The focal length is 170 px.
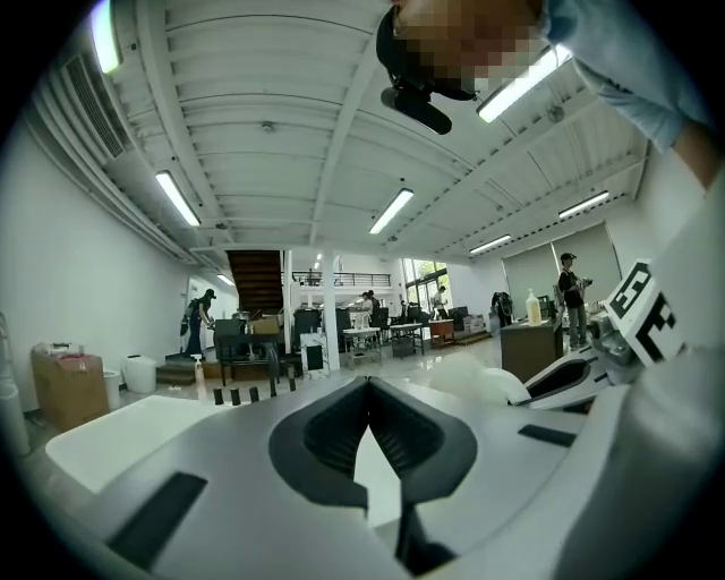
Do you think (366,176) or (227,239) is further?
(227,239)

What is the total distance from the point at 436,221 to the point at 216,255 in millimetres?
5066

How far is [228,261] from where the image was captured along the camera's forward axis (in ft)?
11.083

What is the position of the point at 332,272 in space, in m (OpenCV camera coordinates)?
(-0.695, -0.396, 3.651)

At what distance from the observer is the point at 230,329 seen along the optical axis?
2.778m

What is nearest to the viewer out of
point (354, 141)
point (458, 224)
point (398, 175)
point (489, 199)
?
point (354, 141)

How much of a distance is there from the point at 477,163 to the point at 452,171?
367 millimetres

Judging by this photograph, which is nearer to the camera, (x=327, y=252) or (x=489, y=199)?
(x=489, y=199)

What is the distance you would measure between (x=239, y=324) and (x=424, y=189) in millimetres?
4101

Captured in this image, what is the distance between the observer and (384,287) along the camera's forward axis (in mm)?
5413

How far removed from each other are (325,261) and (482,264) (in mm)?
4869

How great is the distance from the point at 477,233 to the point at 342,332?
399.2cm

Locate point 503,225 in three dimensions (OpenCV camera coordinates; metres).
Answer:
(3.277, -1.529, 3.232)

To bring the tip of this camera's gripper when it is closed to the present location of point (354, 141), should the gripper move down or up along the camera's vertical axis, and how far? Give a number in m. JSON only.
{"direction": "up", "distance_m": 1.689}

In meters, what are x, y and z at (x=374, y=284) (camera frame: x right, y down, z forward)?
(0.312, -0.182, 5.361)

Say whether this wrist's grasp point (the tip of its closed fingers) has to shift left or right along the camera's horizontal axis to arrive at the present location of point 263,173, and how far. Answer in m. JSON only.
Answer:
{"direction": "left", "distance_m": 1.306}

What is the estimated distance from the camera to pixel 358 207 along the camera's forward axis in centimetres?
273.7

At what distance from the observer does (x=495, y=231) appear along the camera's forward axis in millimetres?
3514

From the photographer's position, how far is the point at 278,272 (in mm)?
4037

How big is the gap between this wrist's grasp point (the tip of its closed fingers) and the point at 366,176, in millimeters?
2512

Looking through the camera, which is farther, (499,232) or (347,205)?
(499,232)

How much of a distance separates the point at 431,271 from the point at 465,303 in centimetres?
165.1

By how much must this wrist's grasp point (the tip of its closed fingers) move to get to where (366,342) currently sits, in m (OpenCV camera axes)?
(0.036, 1.138, 3.691)

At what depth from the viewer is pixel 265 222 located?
279.0cm

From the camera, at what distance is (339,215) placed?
114.66 inches

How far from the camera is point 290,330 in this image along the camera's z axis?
3.425 metres

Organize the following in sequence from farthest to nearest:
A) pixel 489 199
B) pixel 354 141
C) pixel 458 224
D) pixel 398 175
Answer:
1. pixel 458 224
2. pixel 489 199
3. pixel 398 175
4. pixel 354 141
